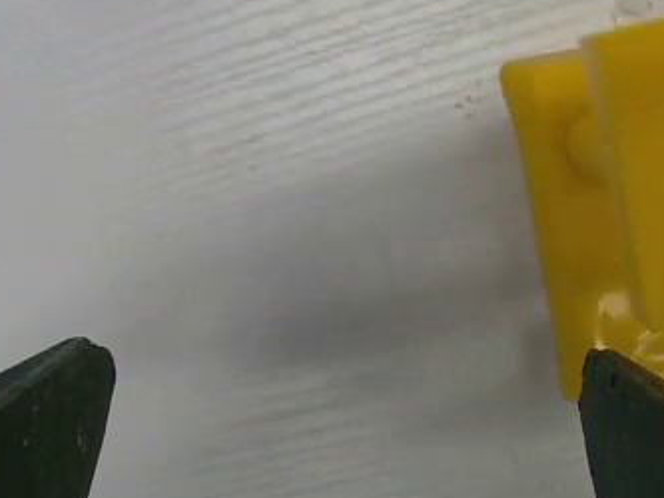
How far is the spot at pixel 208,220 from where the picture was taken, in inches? approximately 8.1 inches
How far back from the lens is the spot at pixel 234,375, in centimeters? approximately 21.0 centimeters
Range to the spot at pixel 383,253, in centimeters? approximately 20.1 centimeters
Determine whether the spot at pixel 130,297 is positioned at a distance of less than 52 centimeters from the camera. yes
